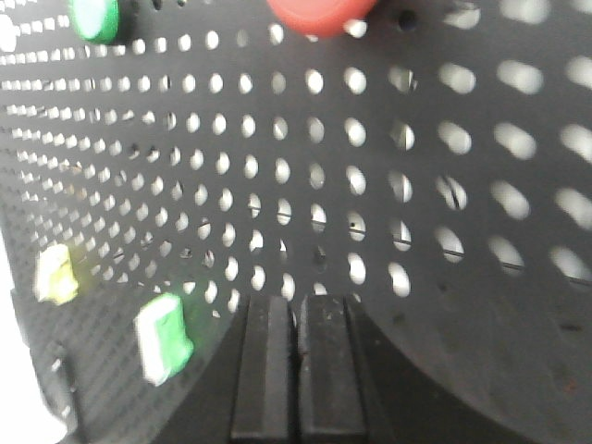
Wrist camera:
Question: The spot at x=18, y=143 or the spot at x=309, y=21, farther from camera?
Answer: spot at x=18, y=143

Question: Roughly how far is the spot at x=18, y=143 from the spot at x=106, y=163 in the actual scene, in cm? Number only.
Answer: 11.9

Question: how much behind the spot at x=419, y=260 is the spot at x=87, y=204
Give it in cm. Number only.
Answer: 13.2

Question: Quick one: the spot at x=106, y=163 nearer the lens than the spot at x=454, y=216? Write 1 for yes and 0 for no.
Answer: 0

